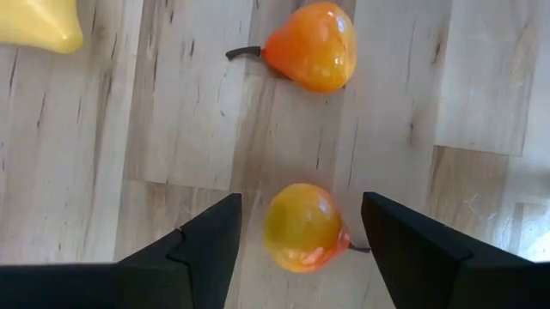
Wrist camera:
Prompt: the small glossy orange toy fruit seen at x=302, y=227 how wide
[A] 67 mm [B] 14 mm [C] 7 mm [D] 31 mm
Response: D

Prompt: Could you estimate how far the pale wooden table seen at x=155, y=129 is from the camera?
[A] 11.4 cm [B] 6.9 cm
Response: A

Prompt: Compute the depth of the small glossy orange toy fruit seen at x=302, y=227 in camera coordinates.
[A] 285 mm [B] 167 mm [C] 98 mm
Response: C

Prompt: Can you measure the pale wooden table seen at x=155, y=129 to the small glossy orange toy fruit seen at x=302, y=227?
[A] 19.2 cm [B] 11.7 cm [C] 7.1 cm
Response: C

